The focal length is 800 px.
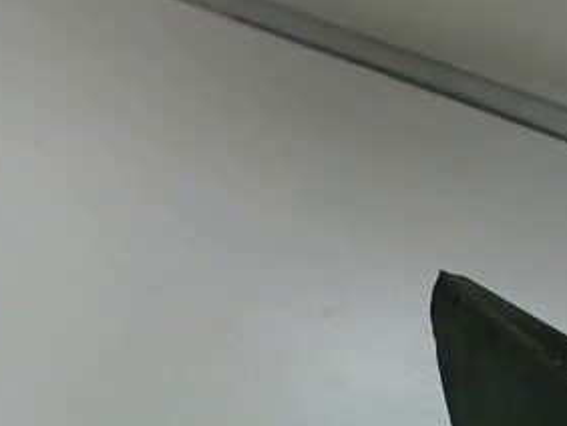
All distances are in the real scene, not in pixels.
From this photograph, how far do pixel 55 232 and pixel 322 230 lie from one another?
155 mm

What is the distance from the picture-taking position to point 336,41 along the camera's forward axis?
0.492 m

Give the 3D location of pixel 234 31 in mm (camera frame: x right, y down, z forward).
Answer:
(-31, -114, 494)

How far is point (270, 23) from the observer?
1.635 ft

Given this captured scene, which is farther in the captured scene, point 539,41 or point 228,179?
point 228,179

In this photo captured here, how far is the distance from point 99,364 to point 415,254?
18.3 cm

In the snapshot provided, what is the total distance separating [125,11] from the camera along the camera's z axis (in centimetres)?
50.3

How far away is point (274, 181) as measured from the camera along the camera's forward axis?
46.0 cm

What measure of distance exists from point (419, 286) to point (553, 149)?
11.2 centimetres

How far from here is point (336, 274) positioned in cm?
44.1

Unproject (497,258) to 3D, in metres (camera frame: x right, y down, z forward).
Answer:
(0.115, 0.024, 0.440)

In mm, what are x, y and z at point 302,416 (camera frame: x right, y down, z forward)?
(9, 106, 417)

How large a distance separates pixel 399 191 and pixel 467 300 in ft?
1.072

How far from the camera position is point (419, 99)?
0.473 m

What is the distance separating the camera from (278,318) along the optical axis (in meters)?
0.434

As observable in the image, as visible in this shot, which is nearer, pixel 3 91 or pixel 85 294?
pixel 85 294

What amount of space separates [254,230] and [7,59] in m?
0.198

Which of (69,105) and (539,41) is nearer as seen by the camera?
(539,41)

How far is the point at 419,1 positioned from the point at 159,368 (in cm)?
24.5

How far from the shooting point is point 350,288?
438mm

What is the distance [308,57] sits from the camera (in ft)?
1.592

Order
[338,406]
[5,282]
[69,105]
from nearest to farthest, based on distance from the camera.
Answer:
[338,406]
[5,282]
[69,105]

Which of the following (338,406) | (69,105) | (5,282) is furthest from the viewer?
(69,105)
